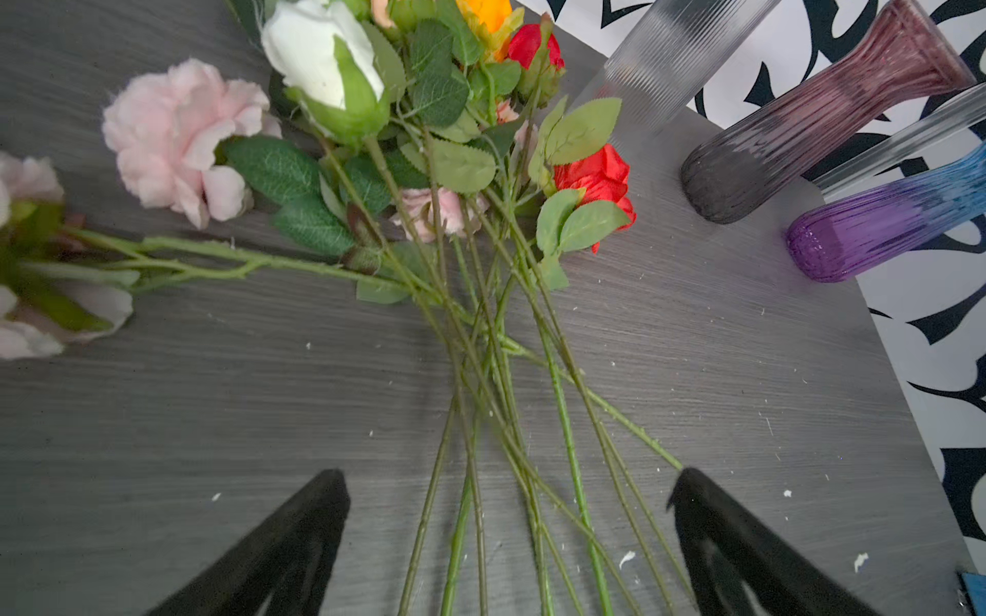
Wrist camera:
Prompt: From the camera's perspective, does the hand sit right or left of the frilly pink bloom near (179, 110)? Return JSON.
Response: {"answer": "right"}

Prompt: Does a forward move of 300 millimetres take the gripper's fingertips past the red bloom near (601, 174)? Return JSON.
Response: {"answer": true}

Prompt: Which way — right or left — should the gripper move to line up with the serrated leaf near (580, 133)? Return JSON.
Response: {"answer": "right"}

Prompt: Looking at this image, is the frilly pink bloom near (179, 110) placed to the right or the left of the red bloom near (601, 174)? Return JSON.
Response: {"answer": "left"}

